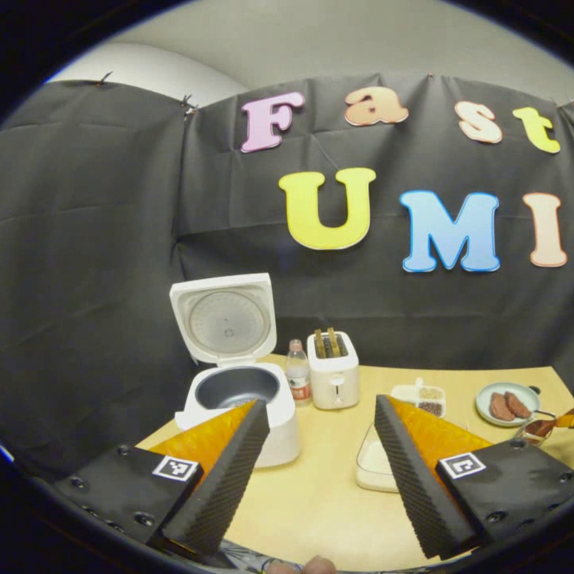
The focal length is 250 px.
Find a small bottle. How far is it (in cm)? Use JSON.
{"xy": [297, 371], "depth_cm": 66.2}
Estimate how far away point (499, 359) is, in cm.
81.3
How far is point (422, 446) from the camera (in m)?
0.084
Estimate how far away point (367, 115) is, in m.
0.753
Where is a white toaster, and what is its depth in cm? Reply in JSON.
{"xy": [333, 366], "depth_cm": 63.1}
